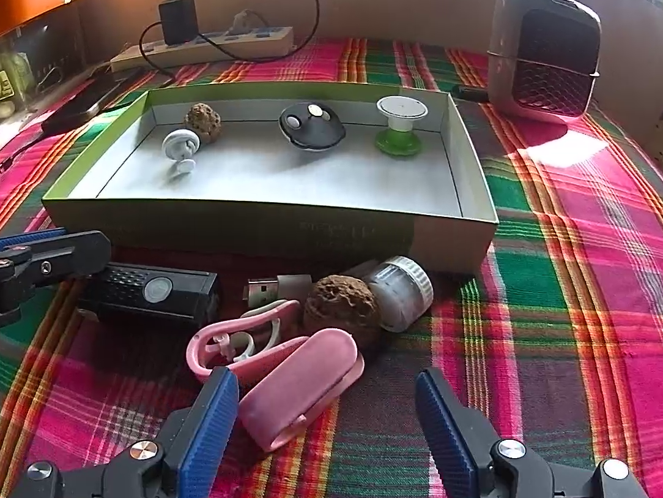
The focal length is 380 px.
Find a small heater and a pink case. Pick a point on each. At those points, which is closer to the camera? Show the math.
Small heater: pixel (545, 45), depth ≈ 23.9 cm
Pink case: pixel (324, 365), depth ≈ 12.5 cm
Comparison: 12.5 < 23.9
Closer: pink case
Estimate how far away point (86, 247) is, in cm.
14.0
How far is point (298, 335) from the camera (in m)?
0.15
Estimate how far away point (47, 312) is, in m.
0.16
